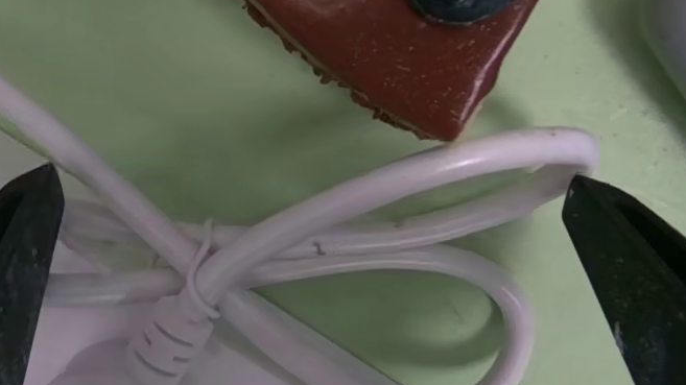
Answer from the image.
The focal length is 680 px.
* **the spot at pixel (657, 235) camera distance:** 10.5 centimeters
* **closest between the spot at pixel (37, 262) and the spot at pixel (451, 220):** the spot at pixel (37, 262)
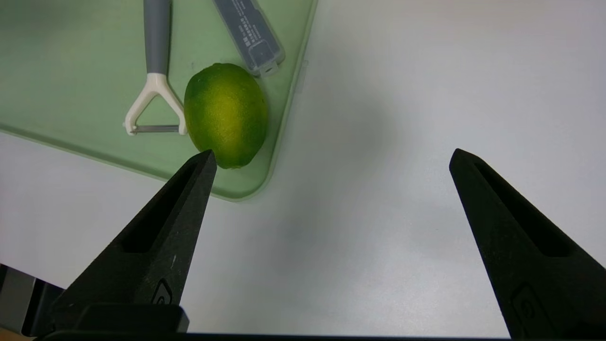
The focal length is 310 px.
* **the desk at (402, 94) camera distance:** 26.2 centimeters
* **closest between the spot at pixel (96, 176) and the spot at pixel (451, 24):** the spot at pixel (451, 24)
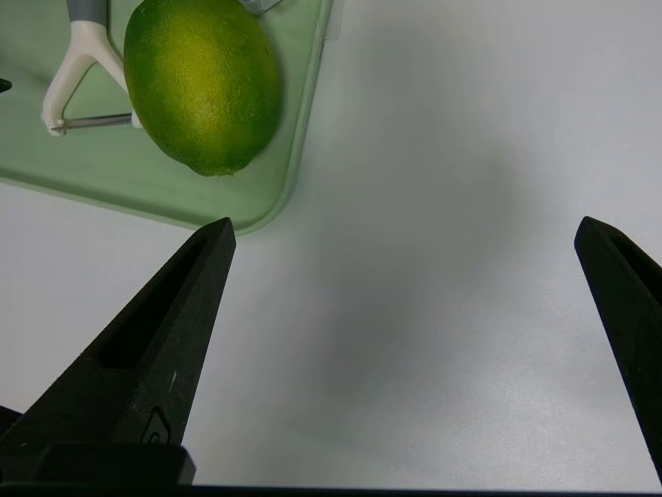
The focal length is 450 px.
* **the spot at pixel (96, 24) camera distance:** 25.5 centimeters
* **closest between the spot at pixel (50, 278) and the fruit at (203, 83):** the fruit at (203, 83)
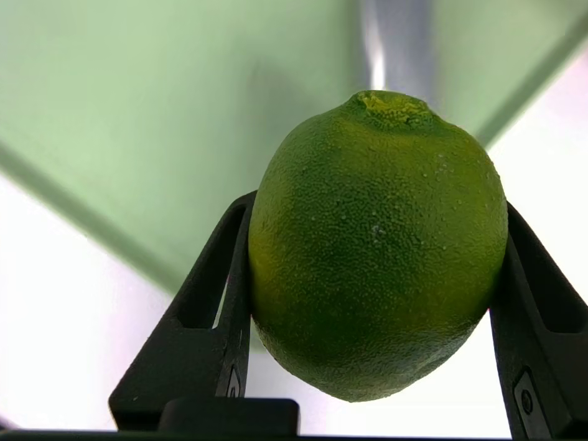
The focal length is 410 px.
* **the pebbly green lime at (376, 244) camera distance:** 7.9 centimeters
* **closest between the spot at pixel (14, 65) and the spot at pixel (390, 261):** the spot at pixel (390, 261)
